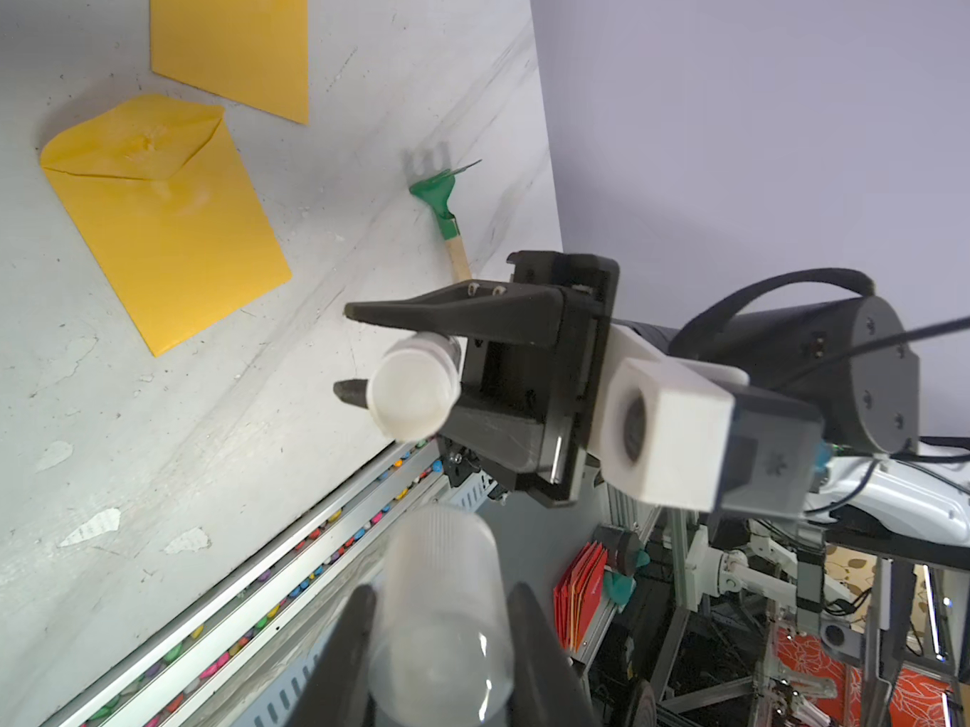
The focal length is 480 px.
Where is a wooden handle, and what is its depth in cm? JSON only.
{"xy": [453, 245], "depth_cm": 49.2}
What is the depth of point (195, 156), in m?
0.310
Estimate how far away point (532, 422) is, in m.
0.191
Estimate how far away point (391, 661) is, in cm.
7.7
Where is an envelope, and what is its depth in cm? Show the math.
Position in the image: (145, 173)
Opposite edges: (93, 254), (243, 167)
Apparent size = sqrt((243 - 93)^2 + (254 - 167)^2) = 173 px
Actual size: about 10.7 cm
Depth = focal length * actual size / apparent size = 480 * 10.7 / 173 = 29.7 cm
